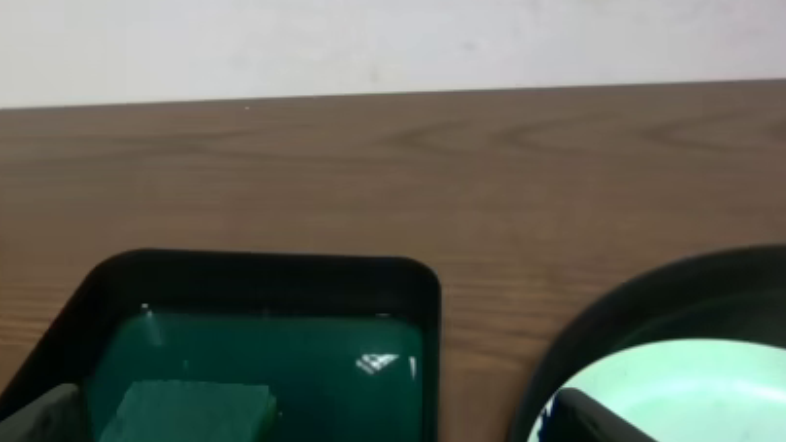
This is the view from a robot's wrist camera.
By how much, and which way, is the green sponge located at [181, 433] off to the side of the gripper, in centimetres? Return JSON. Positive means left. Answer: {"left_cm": 5.6}
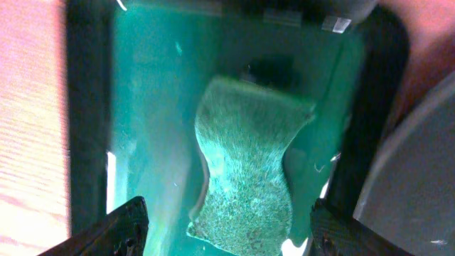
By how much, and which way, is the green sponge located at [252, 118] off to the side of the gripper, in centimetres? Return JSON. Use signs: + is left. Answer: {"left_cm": -1.4}
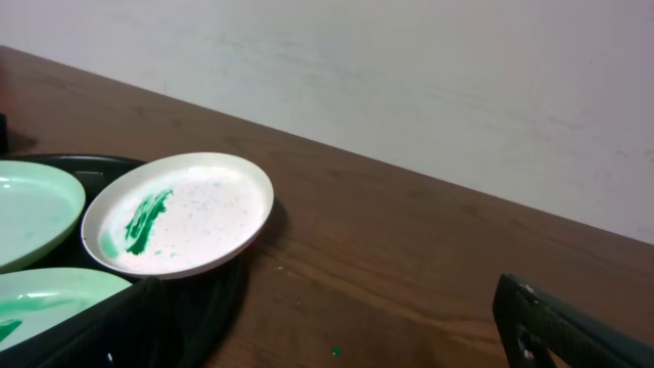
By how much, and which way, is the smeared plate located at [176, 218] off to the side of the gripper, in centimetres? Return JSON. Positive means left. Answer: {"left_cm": 15.4}
